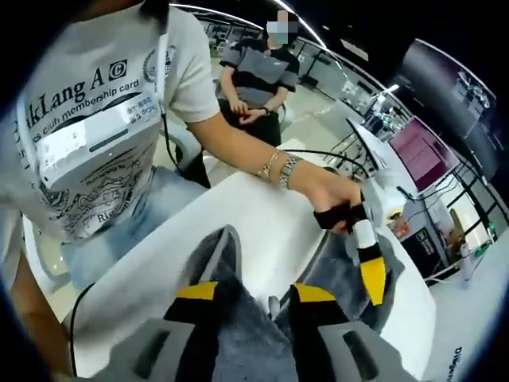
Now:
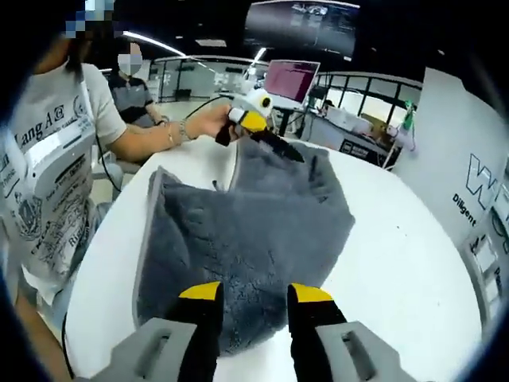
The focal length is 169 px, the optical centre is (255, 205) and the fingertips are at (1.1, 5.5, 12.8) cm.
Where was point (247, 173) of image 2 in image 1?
[321, 273]
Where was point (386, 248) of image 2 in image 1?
out of view
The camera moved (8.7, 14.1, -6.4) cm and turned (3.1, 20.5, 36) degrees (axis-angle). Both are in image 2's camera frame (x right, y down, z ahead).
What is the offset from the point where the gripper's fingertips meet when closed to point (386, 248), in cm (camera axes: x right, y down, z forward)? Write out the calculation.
Same point in image 1: out of view, so can't triangulate
Estimated depth ≈ 24.3 cm
Right of the camera ≈ 25.2 cm
Down from the camera ≈ 8.3 cm
From the fingertips = (right, down, depth) − fingertips = (25.2, 8.3, 24.3) − (1.1, 5.5, 12.8) = (24.1, 2.8, 11.5) cm
If I closed now, would that point be between the fingertips? no
